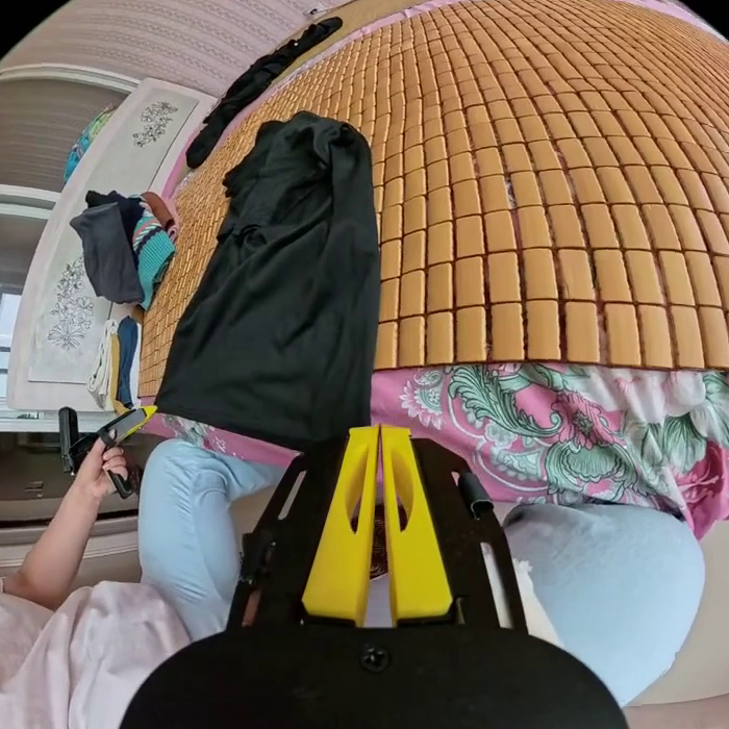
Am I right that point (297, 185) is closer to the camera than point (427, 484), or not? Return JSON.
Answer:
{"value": false}
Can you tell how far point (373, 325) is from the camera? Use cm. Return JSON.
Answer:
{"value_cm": 24.0}
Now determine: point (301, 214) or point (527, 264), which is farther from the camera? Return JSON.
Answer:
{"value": "point (301, 214)"}
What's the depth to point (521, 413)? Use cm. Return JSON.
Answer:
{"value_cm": 16.8}
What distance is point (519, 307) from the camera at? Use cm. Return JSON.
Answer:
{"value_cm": 17.2}
